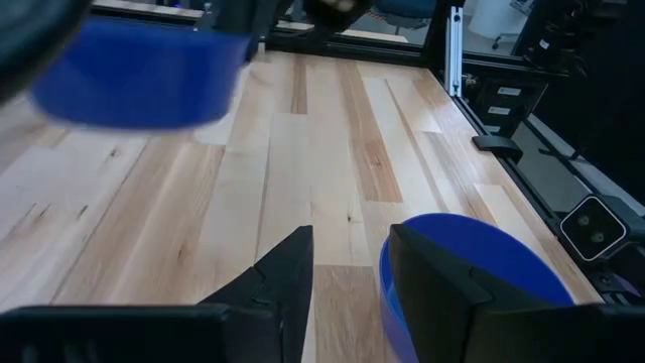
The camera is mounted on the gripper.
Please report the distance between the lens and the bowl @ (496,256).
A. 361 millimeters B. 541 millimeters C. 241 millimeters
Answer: C
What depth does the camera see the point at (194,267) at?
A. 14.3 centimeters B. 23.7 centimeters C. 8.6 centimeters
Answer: B
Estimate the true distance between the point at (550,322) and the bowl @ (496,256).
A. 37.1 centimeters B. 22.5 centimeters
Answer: B
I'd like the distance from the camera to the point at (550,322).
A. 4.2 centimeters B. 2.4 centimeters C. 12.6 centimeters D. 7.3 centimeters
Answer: A
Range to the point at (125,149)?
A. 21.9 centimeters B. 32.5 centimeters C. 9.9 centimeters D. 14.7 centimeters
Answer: B
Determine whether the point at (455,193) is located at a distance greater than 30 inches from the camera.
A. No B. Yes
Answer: A
